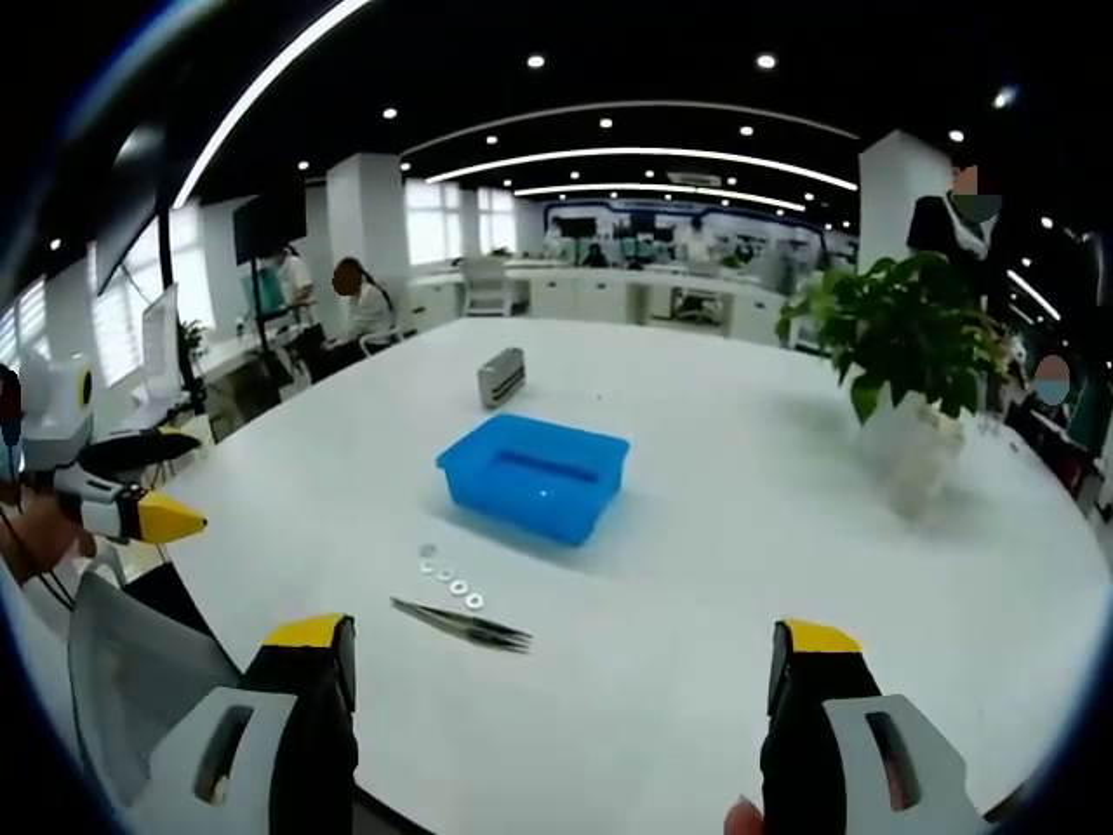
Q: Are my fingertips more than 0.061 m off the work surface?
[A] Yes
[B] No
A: A
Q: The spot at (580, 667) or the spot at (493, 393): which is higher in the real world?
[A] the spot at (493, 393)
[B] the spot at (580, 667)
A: A
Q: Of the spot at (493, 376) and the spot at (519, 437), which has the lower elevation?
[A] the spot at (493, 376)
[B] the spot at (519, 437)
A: B
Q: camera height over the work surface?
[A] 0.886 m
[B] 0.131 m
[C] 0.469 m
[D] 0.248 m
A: D
